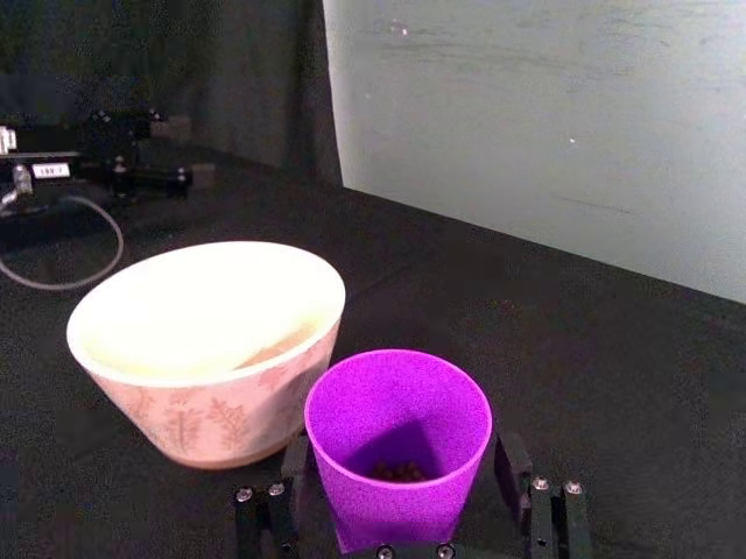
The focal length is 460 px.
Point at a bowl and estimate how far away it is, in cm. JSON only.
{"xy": [210, 338], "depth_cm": 29.5}
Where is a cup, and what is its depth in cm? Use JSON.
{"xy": [398, 441], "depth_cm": 17.0}
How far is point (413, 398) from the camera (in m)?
0.163
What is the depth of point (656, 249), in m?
0.671
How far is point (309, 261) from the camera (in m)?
0.276
